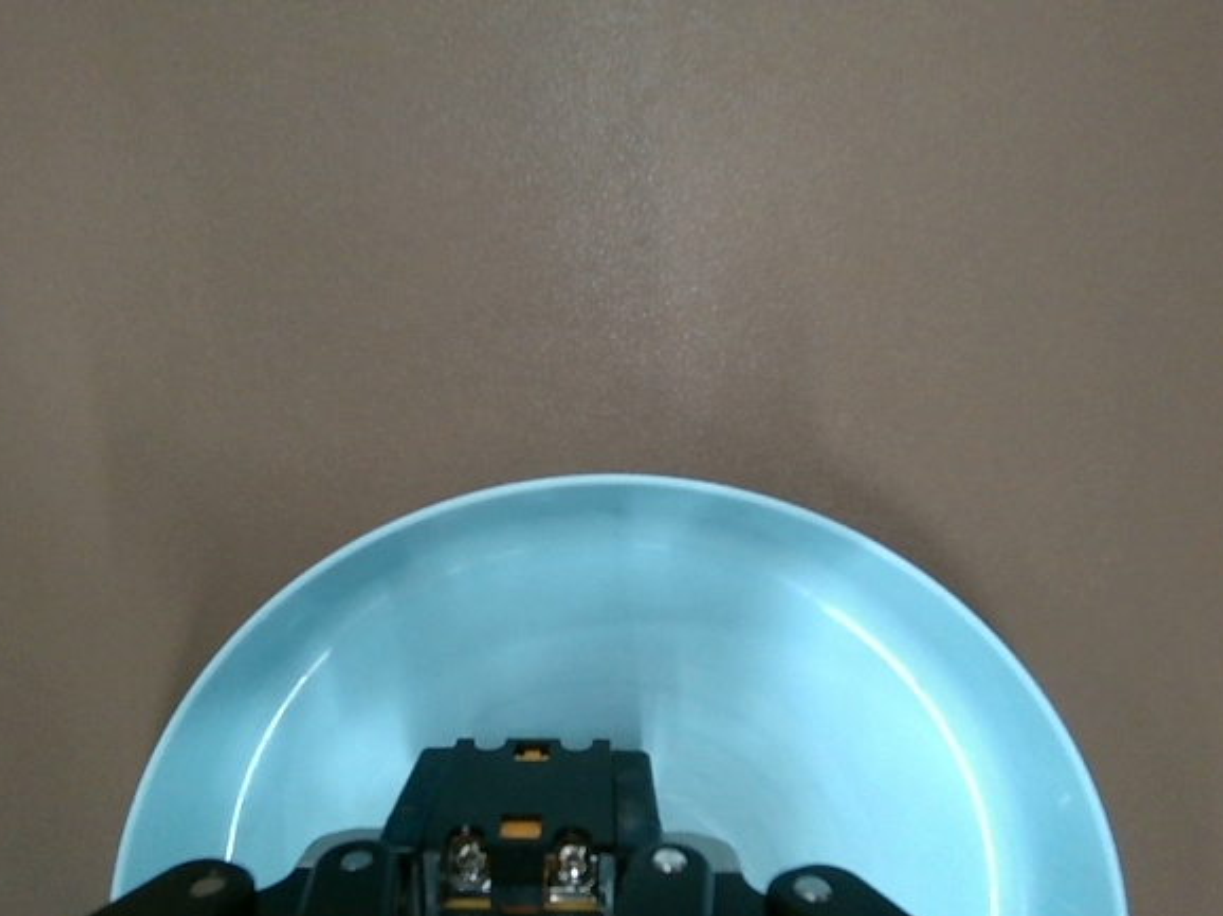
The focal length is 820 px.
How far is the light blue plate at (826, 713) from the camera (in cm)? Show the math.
Physical span ≈ 15.7 cm
Opposite edges: (213, 662), (1086, 775)
Span in pixels = sqrt((1086 - 213)^2 + (775 - 662)^2) = 880 px
Distance = focal length * physical span / span in pixels = 820 * 15.7 / 880 = 14.6 cm
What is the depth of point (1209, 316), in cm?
15.8
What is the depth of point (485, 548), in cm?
15.4
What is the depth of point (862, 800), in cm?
16.0
